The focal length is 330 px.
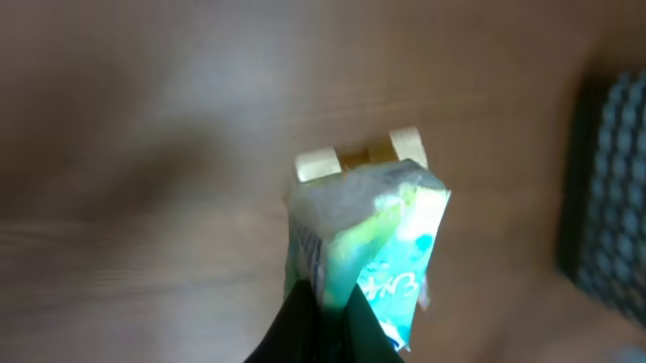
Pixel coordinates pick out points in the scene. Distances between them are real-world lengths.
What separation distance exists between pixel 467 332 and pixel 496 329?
0.064 metres

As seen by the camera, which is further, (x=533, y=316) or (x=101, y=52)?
(x=533, y=316)

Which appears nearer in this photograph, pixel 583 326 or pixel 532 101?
pixel 532 101

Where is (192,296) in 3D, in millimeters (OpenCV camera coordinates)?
(-130, 113, 322)

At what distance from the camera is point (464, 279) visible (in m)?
0.474

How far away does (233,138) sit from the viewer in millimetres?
312

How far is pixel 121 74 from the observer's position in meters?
0.268

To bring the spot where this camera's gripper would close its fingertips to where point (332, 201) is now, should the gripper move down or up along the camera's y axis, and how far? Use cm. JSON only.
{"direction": "up", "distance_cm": 2.8}

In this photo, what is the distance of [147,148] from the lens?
28.4cm

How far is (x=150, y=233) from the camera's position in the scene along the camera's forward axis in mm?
297

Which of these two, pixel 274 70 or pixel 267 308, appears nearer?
pixel 274 70

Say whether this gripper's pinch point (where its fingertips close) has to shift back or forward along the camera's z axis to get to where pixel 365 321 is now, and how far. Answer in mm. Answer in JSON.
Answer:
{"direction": "back", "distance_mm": 26}

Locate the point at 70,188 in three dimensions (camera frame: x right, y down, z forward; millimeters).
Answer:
(-208, 5, 266)

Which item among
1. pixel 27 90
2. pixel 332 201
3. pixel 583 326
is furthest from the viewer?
pixel 583 326

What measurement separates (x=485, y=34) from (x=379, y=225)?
42.5 centimetres

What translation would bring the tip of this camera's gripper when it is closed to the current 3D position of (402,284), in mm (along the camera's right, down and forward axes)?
(27, 0, 14)

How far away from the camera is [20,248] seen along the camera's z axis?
0.260 meters

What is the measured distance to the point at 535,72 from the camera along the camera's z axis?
460mm

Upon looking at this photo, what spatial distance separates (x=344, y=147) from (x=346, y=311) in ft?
0.961

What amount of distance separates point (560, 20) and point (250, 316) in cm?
57.1

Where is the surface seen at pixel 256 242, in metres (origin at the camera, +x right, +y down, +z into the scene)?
(-0.069, 0.062, 0.339)

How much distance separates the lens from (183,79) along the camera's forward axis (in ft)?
0.940

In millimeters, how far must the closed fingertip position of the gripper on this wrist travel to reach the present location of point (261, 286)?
274

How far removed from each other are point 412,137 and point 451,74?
0.311ft

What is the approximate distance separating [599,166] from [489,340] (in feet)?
1.024

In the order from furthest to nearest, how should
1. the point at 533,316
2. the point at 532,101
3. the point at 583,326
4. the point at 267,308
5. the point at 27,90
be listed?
1. the point at 583,326
2. the point at 533,316
3. the point at 532,101
4. the point at 267,308
5. the point at 27,90

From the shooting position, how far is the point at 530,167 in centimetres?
49.0
